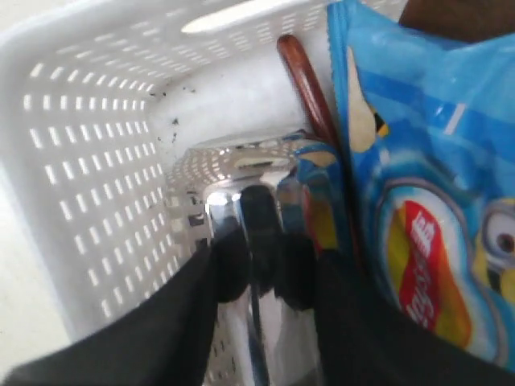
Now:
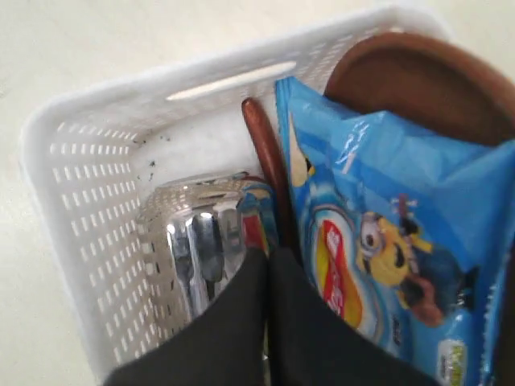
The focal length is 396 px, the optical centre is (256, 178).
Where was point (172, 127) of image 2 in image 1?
[197, 75]
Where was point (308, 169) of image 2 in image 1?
[378, 128]
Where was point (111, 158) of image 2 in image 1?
[121, 116]
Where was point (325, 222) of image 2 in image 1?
[408, 203]
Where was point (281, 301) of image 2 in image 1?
on the gripper
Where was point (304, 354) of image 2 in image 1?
on the gripper
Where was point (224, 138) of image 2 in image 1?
[262, 88]
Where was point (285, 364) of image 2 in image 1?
on the gripper
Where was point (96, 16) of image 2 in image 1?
out of view
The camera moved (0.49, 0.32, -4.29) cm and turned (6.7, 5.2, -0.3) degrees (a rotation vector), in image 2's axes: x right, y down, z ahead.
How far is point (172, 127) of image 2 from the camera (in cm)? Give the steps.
Same point in image 1: (197, 75)
Lens distortion: small
With the camera's turn undone = (197, 75) rotated by (-6.7, -5.2, 0.3) degrees = (162, 121)
Parallax in x = 162 - 172 = -10 px
Pixels from centre = 162 - 256 = -94 px
Depth = (focal length × move right - pixels from centre × move ahead) / parallax = (396 × 0.49 - (-94) × (-4.29)) / (-10) = (194.04 - 403.26) / (-10) = -209.22 / (-10) = 20.9 cm
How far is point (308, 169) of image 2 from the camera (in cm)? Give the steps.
Same point in image 1: (378, 128)
Lens distortion: small
With the camera's turn undone = (378, 128) rotated by (-6.7, -5.2, 0.3) degrees = (339, 176)
Parallax in x = 339 - 308 = 31 px
Pixels from centre = 339 - 256 = 83 px
Depth = (focal length × move right - pixels from centre × move ahead) / parallax = (396 × 0.49 - 83 × (-4.29)) / 31 = (194.04 - (-356.07)) / 31 = 550.11 / 31 = 17.7 cm
